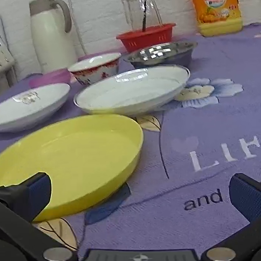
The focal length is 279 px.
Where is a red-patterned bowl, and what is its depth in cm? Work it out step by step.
Position in the image: (95, 67)
Edge pixels: (73, 77), (120, 58)
Size in pixels = sqrt((120 - 73)^2 + (77 - 58)^2) = 51 px
Actual size ≈ 9.7 cm
Depth = focal length * actual size / size in pixels = 279 * 9.7 / 51 = 53.1 cm
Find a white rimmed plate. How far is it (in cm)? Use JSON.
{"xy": [133, 92], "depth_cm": 44.1}
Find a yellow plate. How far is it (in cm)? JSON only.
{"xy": [68, 158], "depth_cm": 29.5}
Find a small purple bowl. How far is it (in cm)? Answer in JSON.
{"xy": [51, 79], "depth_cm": 54.6}
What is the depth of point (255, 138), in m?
0.241
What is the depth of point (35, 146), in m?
0.329
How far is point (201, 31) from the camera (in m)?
0.826
